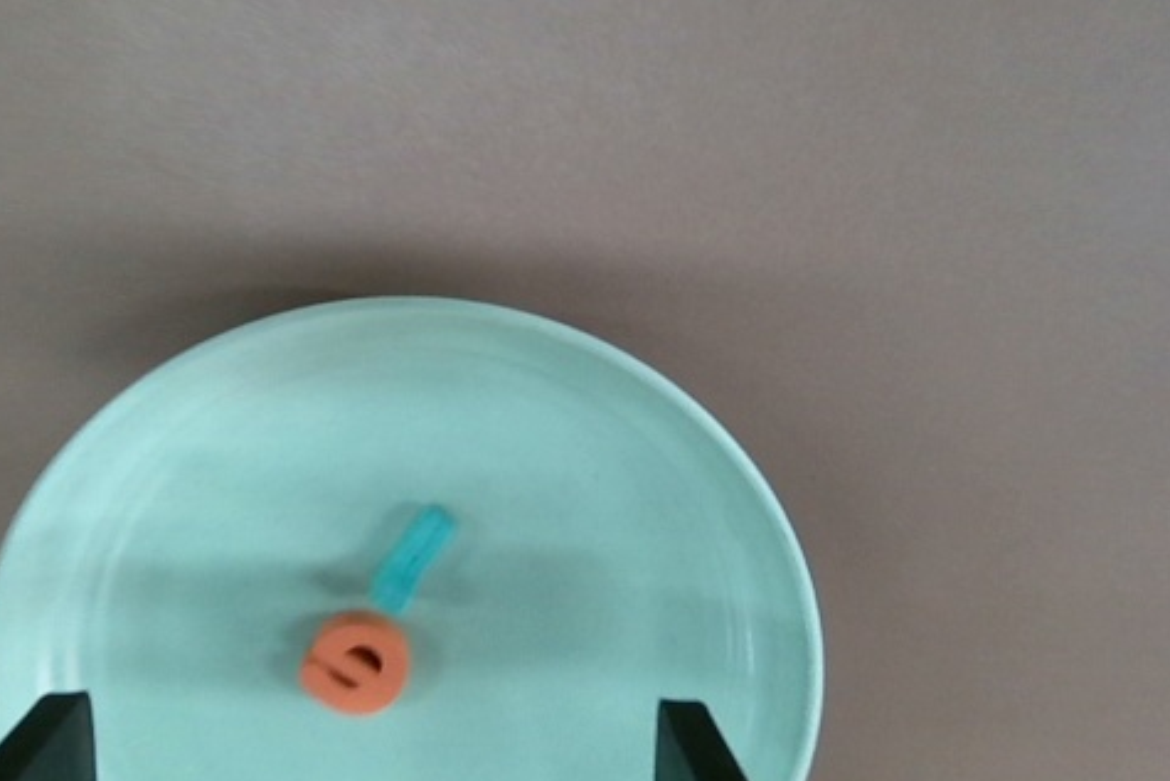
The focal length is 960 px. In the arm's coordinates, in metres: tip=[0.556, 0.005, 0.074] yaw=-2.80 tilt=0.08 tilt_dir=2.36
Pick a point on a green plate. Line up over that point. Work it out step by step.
Green plate: pixel (639, 496)
Spot straight below the gripper: (389, 562)
Gap right in the picture ≈ 0.062 m
Gap up in the picture ≈ 0.016 m
Picture right, in the arm's axes = (cos(yaw), sin(yaw)) = (cos(-2.80), sin(-2.80)) = (-0.942, -0.335)
Picture up, in the arm's axes = (-sin(yaw), cos(yaw)) = (0.335, -0.942)
Move = gap right × picture right + gap up × picture up = 0.062 × (-0.942, -0.335) + 0.016 × (0.335, -0.942) = (-0.053, -0.036) m
Target = tip + move = (0.556, 0.005) + (-0.053, -0.036) = (0.503, -0.031) m
Distance to move = √((-0.053)² + (-0.036)²) = 0.064 m
Lined up to begin with (within 0.02 m)? 0.064 ≥ 0.02, so no
